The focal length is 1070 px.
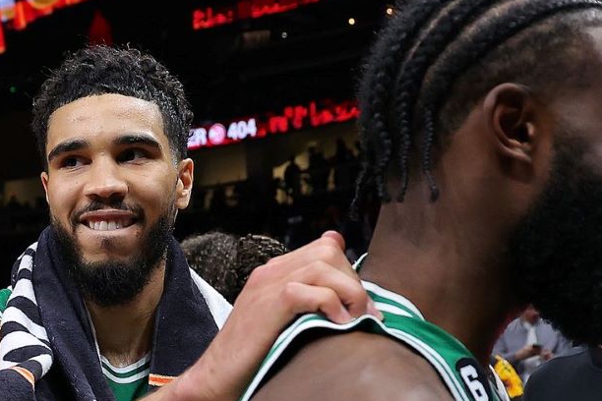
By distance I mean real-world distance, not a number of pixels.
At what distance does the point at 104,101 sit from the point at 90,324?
1.60 feet

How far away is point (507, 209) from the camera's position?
1306mm

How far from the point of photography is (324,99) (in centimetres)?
2476

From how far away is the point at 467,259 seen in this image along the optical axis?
4.34 feet

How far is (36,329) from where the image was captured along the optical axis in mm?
2112

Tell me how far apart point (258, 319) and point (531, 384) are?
226 centimetres

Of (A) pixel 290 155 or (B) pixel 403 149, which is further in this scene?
(A) pixel 290 155

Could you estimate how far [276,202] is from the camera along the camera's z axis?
22662 millimetres

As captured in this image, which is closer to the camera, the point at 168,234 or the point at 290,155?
the point at 168,234

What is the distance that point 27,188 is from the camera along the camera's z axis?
2908cm

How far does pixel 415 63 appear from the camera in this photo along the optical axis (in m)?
1.36

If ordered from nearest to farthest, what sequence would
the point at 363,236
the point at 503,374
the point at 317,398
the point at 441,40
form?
1. the point at 317,398
2. the point at 441,40
3. the point at 503,374
4. the point at 363,236

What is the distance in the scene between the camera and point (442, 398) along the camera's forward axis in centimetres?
113

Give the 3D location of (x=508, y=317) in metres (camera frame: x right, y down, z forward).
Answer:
(0.26, 0.15, 1.38)

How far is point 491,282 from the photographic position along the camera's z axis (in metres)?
1.33

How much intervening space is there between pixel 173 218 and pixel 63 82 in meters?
0.39

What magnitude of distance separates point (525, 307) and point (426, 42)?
1.20ft

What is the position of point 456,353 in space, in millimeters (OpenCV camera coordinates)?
(182, 179, 1258)

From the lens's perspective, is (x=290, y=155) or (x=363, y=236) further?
(x=290, y=155)

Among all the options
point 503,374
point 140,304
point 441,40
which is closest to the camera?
point 441,40

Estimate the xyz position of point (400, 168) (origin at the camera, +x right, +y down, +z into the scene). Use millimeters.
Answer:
(126, -40, 1361)

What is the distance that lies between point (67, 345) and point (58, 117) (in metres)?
0.53

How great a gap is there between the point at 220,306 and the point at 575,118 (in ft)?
4.53
